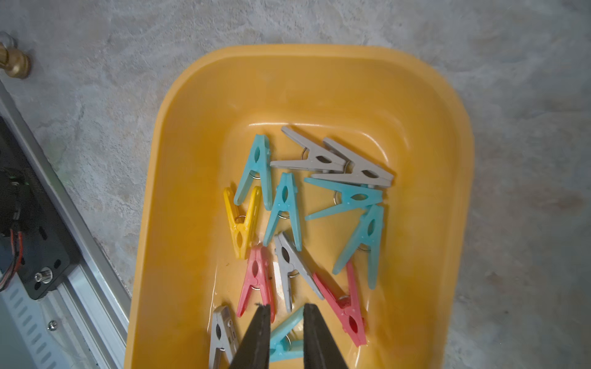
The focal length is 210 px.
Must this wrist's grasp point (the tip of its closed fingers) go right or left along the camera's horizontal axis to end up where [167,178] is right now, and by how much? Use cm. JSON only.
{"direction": "left", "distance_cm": 7.5}

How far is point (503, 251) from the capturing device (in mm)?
140

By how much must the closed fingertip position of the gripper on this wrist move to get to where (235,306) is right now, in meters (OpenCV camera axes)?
(-0.044, 0.039, 0.082)

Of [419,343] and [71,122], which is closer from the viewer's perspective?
[419,343]

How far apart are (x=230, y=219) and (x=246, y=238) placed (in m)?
0.02

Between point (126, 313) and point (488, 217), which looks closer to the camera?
point (488, 217)

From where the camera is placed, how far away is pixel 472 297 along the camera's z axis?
144 millimetres

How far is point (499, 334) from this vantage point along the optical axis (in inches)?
5.52

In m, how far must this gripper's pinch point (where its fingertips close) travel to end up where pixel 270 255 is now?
0.08

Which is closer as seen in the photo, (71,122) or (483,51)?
(483,51)

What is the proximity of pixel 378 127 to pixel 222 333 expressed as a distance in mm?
190

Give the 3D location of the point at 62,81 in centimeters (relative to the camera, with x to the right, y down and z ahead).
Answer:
(-24.8, -11.8, 22.9)

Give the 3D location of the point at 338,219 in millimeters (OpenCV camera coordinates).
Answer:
(39, 18, 159)

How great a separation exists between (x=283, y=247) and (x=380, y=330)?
86mm

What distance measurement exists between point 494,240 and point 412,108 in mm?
110

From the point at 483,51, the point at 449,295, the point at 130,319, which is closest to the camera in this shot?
the point at 449,295

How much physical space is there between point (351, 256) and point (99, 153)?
10.43 inches

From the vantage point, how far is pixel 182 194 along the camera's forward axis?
14.4 cm

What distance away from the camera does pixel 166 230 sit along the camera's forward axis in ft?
0.45

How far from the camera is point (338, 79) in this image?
0.11m

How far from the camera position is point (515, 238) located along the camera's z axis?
0.14 meters

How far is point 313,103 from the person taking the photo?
0.471 feet

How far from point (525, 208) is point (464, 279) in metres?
0.06

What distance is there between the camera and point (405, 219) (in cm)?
13.5

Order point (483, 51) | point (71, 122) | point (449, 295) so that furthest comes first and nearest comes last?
point (71, 122) → point (483, 51) → point (449, 295)

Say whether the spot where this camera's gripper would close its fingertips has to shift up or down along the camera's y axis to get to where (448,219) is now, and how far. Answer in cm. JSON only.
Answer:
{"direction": "up", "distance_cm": 4.1}

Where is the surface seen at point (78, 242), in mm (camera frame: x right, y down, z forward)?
(-219, 46, 217)
